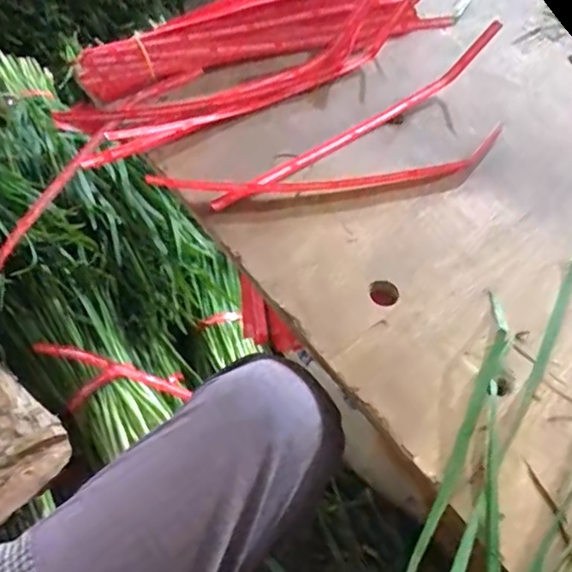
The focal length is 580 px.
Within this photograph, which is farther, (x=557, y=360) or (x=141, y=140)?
(x=141, y=140)

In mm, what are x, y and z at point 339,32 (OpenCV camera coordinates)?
(51, -242, 559)

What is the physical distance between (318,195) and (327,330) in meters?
0.123

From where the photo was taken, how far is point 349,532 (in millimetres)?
684

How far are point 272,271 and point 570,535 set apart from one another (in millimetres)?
254

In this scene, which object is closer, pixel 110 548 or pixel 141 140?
pixel 110 548

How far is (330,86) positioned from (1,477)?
49.9cm

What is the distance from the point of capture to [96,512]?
0.353m

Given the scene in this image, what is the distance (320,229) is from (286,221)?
28mm

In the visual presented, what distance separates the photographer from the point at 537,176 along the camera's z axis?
48.4 cm

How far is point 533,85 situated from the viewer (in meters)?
0.556

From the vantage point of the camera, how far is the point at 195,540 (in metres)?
0.346

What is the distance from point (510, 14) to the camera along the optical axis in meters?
0.619

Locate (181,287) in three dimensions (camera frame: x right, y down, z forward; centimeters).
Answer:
(-13.5, 0.2, 75.4)

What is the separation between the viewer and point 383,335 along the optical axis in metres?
0.408

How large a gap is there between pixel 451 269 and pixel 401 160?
11.1cm

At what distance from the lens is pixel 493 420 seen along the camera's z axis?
0.374 m

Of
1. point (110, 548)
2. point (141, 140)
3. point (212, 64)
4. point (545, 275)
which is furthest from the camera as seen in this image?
point (212, 64)

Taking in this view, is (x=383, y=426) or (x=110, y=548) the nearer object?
(x=110, y=548)

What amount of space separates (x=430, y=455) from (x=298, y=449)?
82 millimetres

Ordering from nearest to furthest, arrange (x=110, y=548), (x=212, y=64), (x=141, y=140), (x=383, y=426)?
(x=110, y=548), (x=383, y=426), (x=141, y=140), (x=212, y=64)

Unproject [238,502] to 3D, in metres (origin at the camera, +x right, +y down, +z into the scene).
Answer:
(-0.029, 0.131, 0.353)

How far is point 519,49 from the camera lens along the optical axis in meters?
0.585
